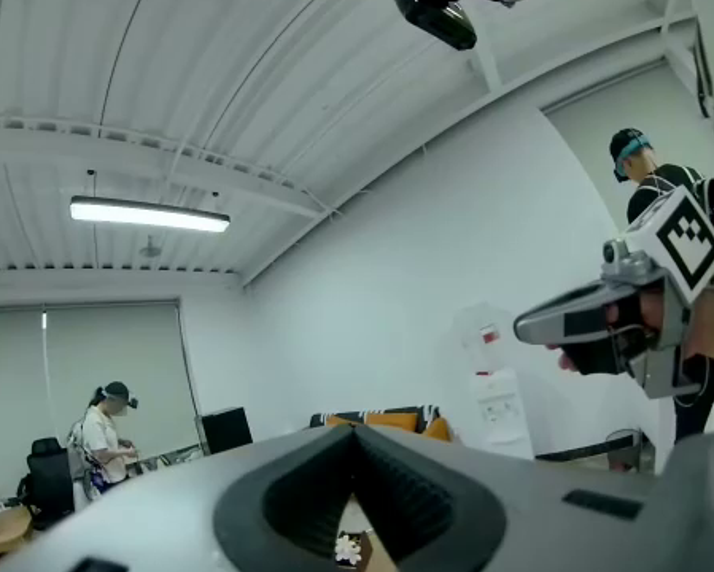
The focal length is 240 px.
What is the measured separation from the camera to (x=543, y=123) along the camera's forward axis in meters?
1.440

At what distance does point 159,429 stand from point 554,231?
4.468 metres

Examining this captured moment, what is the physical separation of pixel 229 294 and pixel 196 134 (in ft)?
8.593

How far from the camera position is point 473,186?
179.7cm

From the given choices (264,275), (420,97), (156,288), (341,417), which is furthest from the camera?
(264,275)

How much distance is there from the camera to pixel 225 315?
3329mm

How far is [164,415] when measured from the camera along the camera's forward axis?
227.1 centimetres

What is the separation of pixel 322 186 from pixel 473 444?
9.311 feet

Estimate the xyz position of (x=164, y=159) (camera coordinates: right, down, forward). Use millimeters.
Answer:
(-1340, -925, 1329)

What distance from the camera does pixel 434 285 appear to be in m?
1.967

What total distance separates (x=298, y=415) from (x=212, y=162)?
10.171 feet

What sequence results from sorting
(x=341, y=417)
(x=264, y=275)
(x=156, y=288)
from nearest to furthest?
(x=341, y=417)
(x=156, y=288)
(x=264, y=275)

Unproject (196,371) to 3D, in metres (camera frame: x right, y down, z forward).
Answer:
(-2.142, 1.104, 2.705)

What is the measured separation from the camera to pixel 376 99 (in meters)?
1.621

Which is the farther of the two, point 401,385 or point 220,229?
point 401,385

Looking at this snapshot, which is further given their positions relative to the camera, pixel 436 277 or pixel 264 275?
pixel 264 275

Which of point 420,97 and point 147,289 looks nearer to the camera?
point 420,97

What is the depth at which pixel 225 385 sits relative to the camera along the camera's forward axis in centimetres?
289.8

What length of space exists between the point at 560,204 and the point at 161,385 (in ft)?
14.788

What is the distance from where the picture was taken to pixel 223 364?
300.9 cm

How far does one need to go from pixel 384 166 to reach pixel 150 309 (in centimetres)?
342.5

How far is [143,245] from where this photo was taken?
216.2 cm

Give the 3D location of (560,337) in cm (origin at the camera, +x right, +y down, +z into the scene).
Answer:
(16.8, 3.9, 16.1)
